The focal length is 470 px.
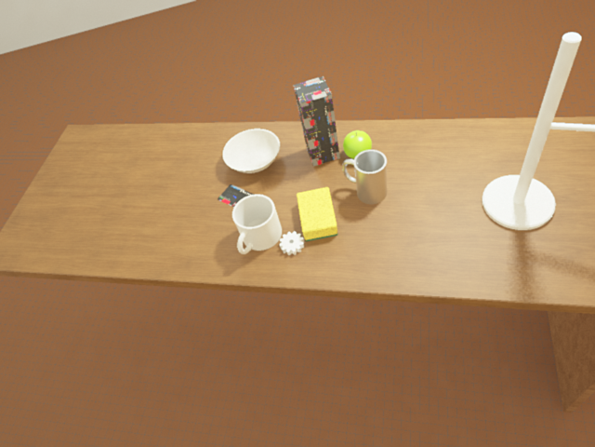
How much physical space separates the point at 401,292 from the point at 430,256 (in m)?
0.104

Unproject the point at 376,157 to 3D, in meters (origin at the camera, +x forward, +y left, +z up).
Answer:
(1.032, -0.173, 0.144)

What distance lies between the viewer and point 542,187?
99.7cm

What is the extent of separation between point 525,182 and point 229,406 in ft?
3.522

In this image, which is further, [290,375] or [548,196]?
[290,375]

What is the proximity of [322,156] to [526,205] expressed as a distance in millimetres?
468

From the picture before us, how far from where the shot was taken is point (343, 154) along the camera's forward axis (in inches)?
46.13

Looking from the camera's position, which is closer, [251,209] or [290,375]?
[251,209]

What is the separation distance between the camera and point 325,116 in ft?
3.452

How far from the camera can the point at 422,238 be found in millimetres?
988

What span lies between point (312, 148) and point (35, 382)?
128.3 centimetres

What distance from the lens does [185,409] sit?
1482mm

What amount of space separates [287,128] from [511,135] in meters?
0.559

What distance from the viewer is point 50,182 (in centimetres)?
129.0

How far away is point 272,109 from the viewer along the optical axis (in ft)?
7.480

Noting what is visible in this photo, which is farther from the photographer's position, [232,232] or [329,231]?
[232,232]

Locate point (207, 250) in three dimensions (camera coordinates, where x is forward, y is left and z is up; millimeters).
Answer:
(1064, 202, -60)

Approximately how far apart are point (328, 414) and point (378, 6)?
2235mm

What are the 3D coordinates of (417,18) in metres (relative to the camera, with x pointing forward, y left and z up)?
(2.536, -0.651, 1.109)

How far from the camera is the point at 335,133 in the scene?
109.7 cm

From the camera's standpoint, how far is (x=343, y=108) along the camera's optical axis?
2200 millimetres
